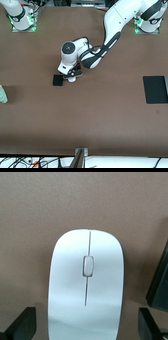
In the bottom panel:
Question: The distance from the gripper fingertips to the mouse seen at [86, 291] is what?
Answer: 0.029 meters

